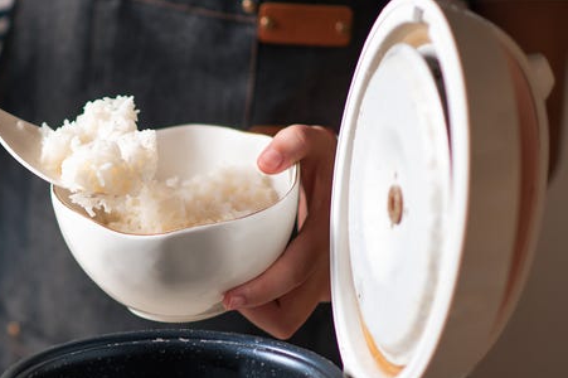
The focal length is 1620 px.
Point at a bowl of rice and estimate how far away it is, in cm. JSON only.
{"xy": [168, 211], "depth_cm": 90.8}
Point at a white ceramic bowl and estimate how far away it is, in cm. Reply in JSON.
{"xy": [185, 251], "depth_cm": 86.4}
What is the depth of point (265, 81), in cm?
119.0
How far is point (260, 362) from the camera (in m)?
0.87
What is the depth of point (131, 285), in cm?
88.3
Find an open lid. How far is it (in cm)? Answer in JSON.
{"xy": [432, 195], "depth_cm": 71.8}
